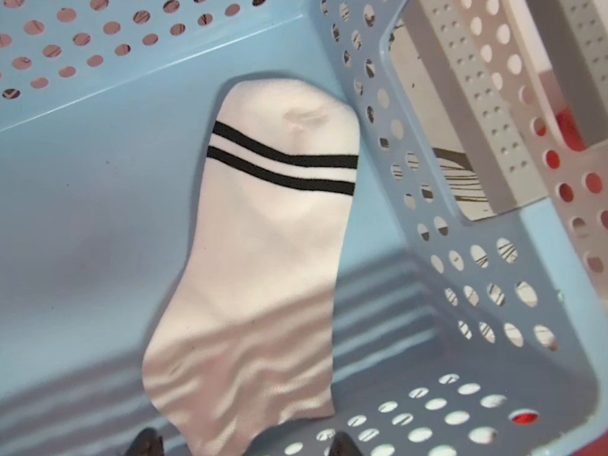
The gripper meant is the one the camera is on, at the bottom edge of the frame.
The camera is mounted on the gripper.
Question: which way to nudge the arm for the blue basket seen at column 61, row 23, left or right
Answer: left

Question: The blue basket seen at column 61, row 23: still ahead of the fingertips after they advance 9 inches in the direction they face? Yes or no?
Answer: No.

